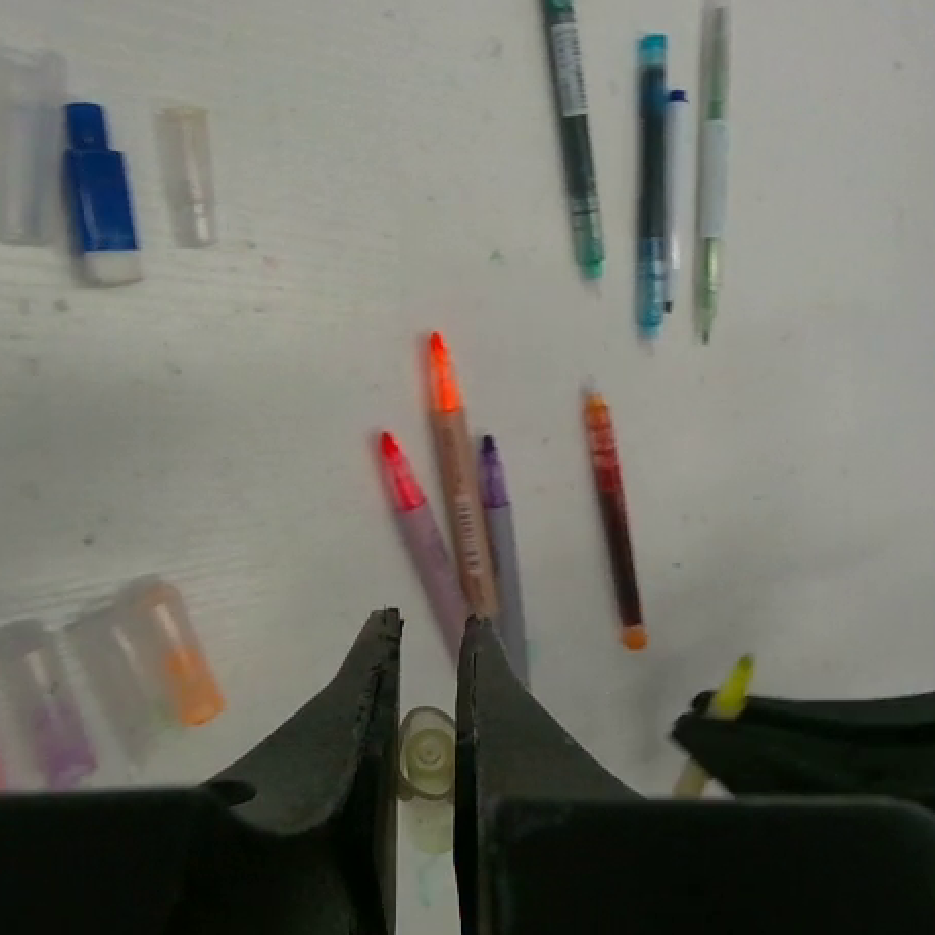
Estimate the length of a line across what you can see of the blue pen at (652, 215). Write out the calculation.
Actual size ~ 11.5 cm
Edges: (651, 335), (654, 35)
Size in pixels = sqrt((654 - 651)**2 + (335 - 35)**2) = 300 px
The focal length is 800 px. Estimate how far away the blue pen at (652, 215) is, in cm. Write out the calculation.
Distance from the camera = focal length * actual size / size in pixels = 800 * 11.5 / 300 = 30.7 cm
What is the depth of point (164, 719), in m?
0.22
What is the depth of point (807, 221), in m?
0.40
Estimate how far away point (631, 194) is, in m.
0.31
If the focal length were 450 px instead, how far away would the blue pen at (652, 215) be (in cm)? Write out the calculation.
Distance from the camera = focal length * actual size / size in pixels = 450 * 11.5 / 300 = 17.2 cm
